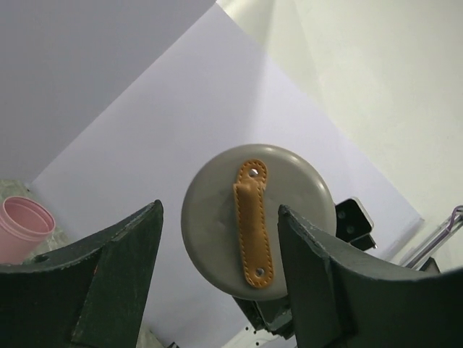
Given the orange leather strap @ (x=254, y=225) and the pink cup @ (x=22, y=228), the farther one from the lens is the pink cup.
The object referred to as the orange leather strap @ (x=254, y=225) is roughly 8 cm long.
